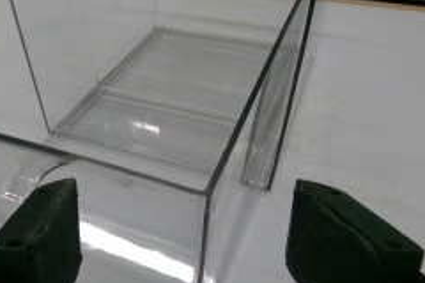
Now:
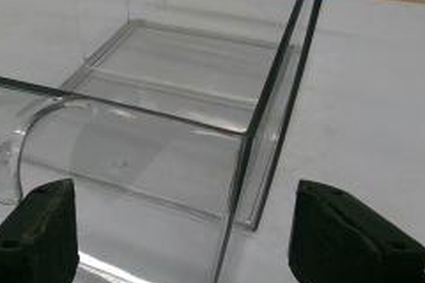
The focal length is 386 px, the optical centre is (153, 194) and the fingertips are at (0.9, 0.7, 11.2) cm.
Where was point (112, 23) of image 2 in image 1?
[139, 32]
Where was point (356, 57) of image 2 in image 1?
[356, 57]
